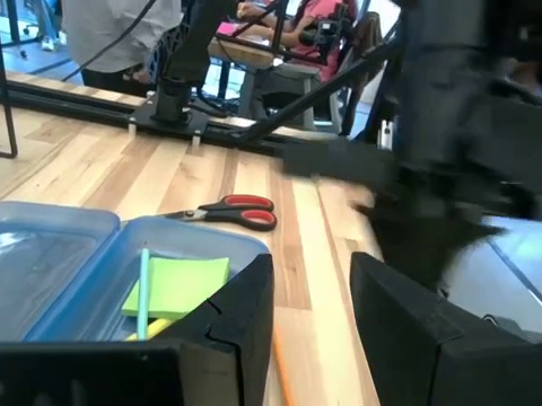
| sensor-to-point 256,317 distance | 2.9 inches. |
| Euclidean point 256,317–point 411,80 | 6.7 inches. |
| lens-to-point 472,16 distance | 7.1 inches. |
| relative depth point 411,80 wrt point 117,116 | -17.0 inches. |
